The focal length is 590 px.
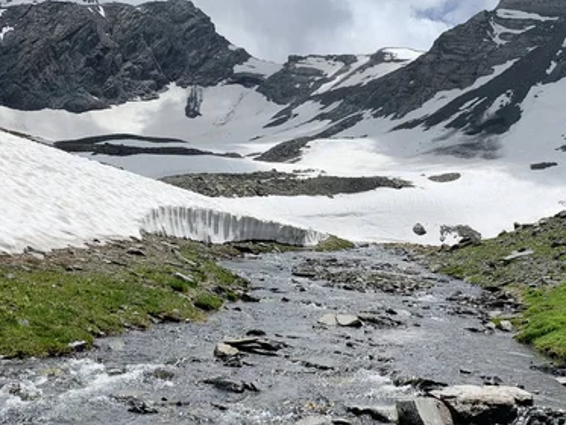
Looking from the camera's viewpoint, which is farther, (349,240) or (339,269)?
(349,240)

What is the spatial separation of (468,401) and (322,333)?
9.46 meters

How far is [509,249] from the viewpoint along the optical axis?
50603mm

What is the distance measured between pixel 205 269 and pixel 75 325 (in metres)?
14.4

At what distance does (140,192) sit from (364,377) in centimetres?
2841

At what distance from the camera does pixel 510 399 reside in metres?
14.6

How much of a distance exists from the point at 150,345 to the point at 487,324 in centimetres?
1573

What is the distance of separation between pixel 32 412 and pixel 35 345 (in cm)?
416

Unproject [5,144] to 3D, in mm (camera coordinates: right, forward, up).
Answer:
(-16480, 37354, 4016)

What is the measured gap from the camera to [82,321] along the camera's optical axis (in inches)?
775

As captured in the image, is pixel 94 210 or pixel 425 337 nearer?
pixel 425 337

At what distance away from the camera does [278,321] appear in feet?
83.4

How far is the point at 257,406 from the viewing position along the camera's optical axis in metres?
14.7

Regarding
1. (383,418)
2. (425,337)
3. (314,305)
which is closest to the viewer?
(383,418)

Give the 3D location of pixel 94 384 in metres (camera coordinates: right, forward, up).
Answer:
(-4.64, 15.26, -4.30)

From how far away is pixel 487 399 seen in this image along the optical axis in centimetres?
1452

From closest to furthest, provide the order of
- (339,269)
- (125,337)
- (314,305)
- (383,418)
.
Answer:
1. (383,418)
2. (125,337)
3. (314,305)
4. (339,269)

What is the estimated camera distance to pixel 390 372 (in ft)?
59.3

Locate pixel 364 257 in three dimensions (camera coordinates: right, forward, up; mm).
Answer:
(8362, 59574, -4573)

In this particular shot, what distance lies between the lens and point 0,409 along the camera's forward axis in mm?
13076

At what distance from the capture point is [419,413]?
531 inches

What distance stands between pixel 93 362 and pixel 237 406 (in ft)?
15.7

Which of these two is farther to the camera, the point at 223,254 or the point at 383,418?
the point at 223,254
